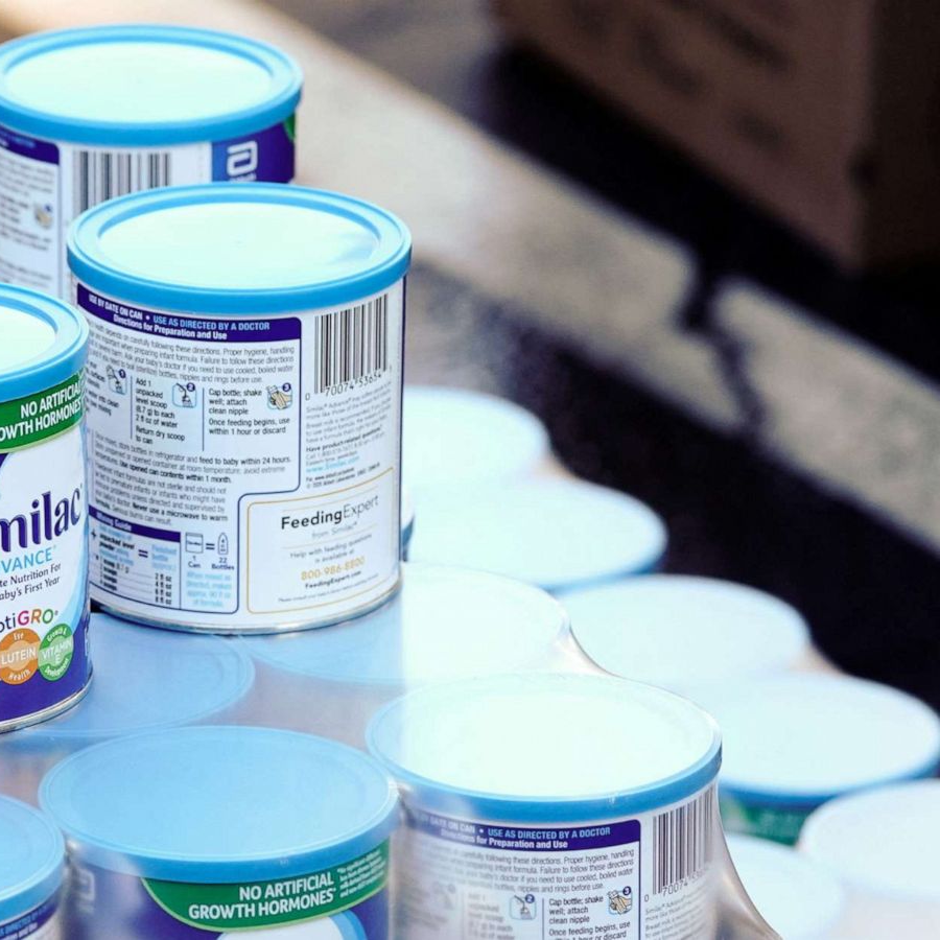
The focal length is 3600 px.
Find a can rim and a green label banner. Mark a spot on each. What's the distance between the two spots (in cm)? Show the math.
Can rim: pixel (226, 865), depth: about 100.7 cm
Green label banner: pixel (276, 895), depth: about 101.3 cm
Offset across the image: about 1.7 cm
Depth offset = 101.3 - 100.7 = 0.6 cm
Straight-line distance = sqrt(offset across the image^2 + depth offset^2) = sqrt(1.7^2 + 0.6^2) = 1.8 cm
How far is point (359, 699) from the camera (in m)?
1.13
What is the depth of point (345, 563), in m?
1.16
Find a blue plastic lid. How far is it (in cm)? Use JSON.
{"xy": [546, 747], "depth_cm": 108.8}
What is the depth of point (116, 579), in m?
1.17
